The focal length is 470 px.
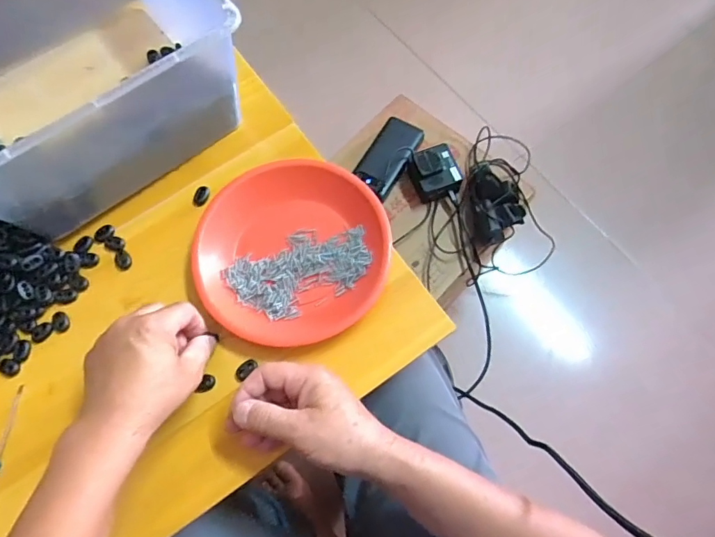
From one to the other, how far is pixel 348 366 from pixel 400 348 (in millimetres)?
58

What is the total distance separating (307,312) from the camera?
463mm

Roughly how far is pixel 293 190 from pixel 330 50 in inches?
45.29

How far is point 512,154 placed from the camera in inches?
42.96

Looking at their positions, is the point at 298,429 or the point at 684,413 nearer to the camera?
the point at 298,429

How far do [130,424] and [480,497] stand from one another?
268 mm

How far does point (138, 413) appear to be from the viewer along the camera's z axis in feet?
1.134

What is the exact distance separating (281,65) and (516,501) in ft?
5.056

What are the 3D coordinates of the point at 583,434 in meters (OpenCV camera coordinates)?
(0.860, 0.632, 1.778)

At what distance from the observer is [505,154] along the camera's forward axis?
1107mm

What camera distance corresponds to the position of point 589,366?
5.553ft

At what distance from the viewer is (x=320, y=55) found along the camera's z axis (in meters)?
1.501

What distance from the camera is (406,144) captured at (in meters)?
0.816

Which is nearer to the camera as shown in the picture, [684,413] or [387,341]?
[387,341]

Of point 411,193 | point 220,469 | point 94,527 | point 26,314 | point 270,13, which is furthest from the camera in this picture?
point 270,13

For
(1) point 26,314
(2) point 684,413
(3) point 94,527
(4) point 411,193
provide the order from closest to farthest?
(3) point 94,527
(1) point 26,314
(4) point 411,193
(2) point 684,413

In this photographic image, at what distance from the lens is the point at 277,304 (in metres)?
0.464

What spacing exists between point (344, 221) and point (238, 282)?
12.6 cm

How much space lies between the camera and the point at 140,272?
1.623ft

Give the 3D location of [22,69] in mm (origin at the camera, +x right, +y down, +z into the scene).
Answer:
(-419, -248, 583)

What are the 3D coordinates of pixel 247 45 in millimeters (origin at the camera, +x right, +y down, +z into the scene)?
(-373, -755, 1580)

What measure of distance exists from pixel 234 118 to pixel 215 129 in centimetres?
2.5

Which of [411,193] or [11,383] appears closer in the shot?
[11,383]
